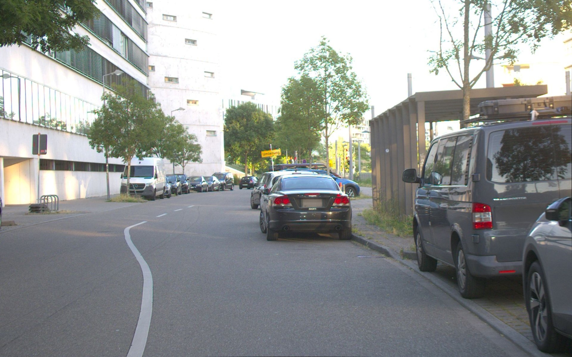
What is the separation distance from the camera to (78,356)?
8.29m

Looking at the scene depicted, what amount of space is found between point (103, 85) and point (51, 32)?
52261 millimetres

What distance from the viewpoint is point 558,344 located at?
25.3ft

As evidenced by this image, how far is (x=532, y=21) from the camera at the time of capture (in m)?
16.2

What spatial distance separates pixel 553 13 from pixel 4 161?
35.2 m

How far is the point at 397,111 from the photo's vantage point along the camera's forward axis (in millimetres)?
24388

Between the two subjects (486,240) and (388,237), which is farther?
(388,237)

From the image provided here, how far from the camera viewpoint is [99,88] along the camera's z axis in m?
68.1

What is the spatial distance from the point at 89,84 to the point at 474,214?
5575 centimetres

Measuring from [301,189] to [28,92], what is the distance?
33836mm

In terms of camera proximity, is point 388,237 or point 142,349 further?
point 388,237

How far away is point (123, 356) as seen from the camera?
8.36 metres

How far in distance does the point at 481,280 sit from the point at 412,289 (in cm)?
186

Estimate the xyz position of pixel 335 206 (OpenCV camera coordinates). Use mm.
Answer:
(1034, 643, 20799)

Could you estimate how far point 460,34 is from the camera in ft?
53.9

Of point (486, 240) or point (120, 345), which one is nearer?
point (120, 345)

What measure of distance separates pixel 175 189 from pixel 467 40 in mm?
51383

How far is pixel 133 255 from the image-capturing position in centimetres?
1807

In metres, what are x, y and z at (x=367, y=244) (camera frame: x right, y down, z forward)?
(1.65, 1.37, 20.27)

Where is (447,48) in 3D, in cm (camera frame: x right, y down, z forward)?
(271, -209, 1696)

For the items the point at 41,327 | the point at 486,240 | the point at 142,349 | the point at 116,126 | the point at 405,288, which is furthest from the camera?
the point at 116,126

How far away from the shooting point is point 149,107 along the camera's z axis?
182ft

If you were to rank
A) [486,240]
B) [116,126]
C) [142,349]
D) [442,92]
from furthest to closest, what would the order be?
[116,126]
[442,92]
[486,240]
[142,349]
